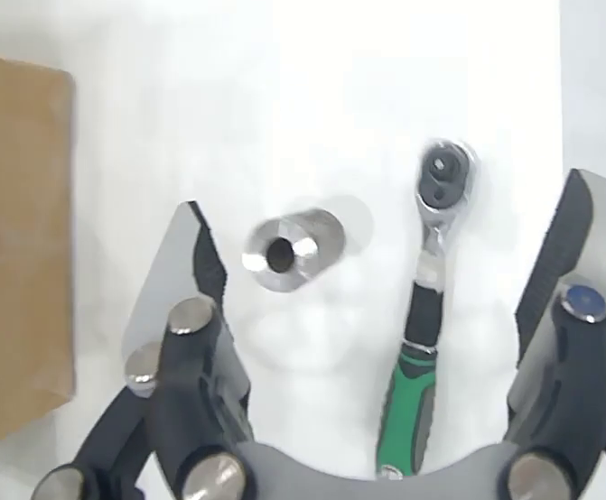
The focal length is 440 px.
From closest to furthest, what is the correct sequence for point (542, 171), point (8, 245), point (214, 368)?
point (214, 368) → point (542, 171) → point (8, 245)

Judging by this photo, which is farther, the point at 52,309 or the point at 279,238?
the point at 52,309

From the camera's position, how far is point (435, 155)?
213 mm

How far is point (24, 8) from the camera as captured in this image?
0.33m

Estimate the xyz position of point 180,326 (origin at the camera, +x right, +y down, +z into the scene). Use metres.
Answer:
(-0.021, 0.014, 0.089)

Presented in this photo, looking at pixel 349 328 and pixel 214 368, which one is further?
pixel 349 328

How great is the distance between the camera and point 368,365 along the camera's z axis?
10.85 inches

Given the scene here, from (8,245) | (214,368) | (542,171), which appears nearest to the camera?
(214,368)

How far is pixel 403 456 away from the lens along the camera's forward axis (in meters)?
0.25

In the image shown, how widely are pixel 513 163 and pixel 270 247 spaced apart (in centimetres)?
13.5

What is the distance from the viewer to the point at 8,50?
33.7cm

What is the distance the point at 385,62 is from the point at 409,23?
26 millimetres

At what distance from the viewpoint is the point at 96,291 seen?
1.136 ft

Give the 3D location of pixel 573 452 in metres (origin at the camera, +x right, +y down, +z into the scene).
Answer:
(0.040, 0.031, 0.063)

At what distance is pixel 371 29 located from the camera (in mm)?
233

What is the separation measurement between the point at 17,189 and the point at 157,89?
3.84 inches

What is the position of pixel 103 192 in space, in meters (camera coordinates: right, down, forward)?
(-0.133, -0.038, 0.328)

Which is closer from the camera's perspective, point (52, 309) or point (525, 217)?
point (525, 217)

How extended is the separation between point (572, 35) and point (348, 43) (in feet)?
2.14

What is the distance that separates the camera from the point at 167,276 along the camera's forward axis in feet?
0.33

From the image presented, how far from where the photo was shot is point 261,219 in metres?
0.28

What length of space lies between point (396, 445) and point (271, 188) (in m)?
0.16
